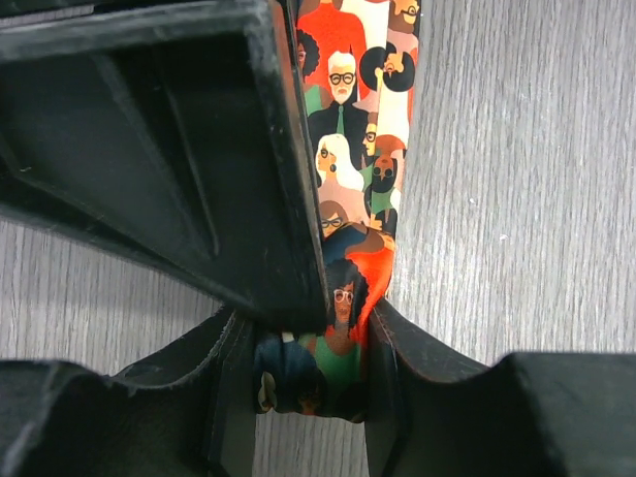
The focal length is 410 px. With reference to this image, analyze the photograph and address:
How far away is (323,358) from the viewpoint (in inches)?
4.42

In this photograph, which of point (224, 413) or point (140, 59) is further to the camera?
point (224, 413)

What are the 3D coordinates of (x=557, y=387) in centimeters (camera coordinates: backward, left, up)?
(-3.3, -1.9, -1.2)

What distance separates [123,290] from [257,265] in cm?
9.1

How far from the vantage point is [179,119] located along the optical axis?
0.066 m

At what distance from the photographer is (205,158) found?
7.2 cm

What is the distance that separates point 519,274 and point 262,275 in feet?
0.362

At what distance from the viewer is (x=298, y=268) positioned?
9.1cm

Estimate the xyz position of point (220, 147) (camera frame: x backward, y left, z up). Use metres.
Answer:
(-0.070, 0.017, 0.016)

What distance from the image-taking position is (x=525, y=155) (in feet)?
0.518

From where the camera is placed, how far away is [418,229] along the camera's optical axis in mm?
157

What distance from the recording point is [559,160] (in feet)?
0.517

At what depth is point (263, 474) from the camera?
152 mm

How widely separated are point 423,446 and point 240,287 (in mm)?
54

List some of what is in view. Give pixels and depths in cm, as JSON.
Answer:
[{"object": "folded fabric", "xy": [360, 118], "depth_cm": 12.6}]

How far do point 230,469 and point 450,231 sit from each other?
0.370ft

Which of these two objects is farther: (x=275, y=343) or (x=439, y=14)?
(x=439, y=14)
